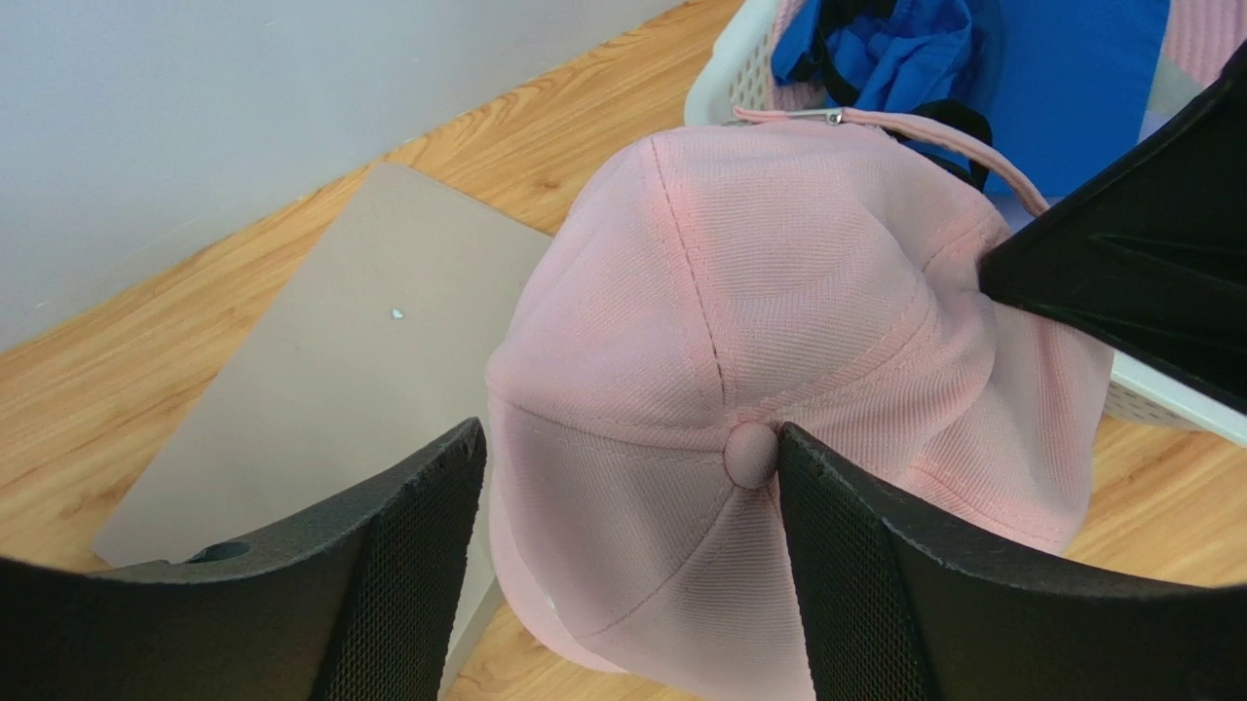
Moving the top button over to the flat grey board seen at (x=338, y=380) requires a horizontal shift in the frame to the left.
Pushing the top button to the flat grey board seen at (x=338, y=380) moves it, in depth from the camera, farther
